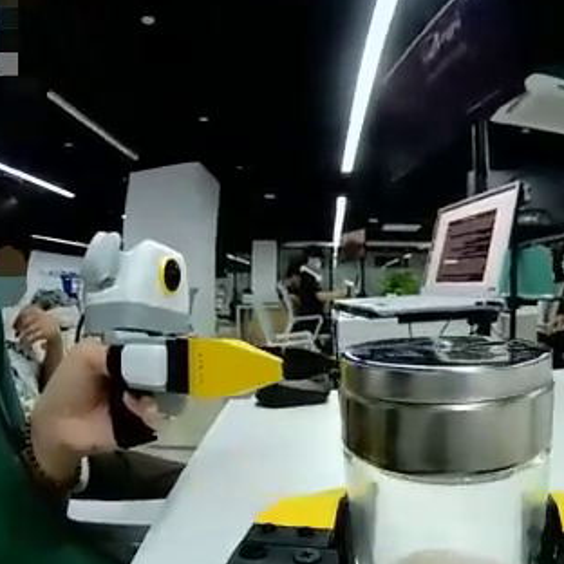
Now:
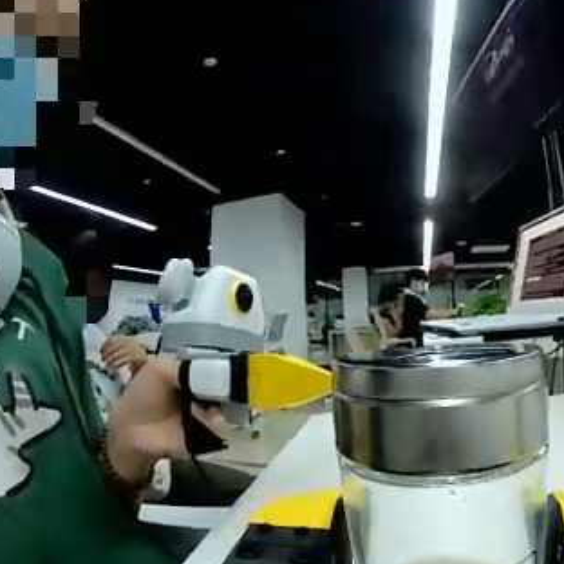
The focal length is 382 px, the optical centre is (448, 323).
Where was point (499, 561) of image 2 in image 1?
[499, 558]
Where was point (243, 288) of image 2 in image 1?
[171, 264]
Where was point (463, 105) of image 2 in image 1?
[396, 84]
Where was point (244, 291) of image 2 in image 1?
[172, 268]
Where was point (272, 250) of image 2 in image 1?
[185, 221]
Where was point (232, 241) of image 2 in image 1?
[146, 210]
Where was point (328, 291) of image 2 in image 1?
[237, 265]
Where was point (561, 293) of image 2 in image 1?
[478, 278]
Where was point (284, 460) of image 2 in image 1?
[212, 446]
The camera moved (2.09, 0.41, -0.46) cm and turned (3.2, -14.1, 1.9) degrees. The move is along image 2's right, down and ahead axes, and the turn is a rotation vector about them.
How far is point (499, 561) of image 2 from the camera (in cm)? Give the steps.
Same point in image 1: (499, 558)
Lens distortion: too large to triangulate
Estimated depth ≈ 7.5 cm
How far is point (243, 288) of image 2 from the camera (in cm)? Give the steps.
Same point in image 1: (171, 264)
Lens distortion: too large to triangulate
Estimated depth ≈ 26.8 cm
